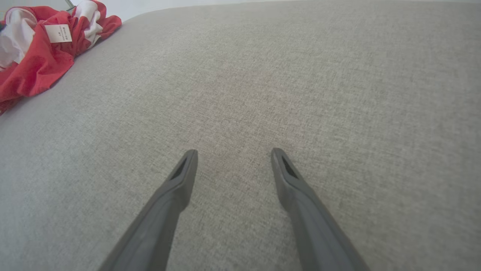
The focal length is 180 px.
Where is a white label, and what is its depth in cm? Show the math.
Position in the image: (58, 32)
Edges: (47, 34), (70, 33)
Span in the image = sqrt((70 - 47)**2 + (34 - 33)**2) = 23 px
Physical span ~ 3.3 cm
Distance from the camera = focal length * physical span / span in the image = 180 * 3.3 / 23 = 25.8 cm
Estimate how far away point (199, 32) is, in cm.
23.5
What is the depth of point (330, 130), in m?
0.101
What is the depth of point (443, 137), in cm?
8.4
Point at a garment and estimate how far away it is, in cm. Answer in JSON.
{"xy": [37, 71], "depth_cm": 25.4}
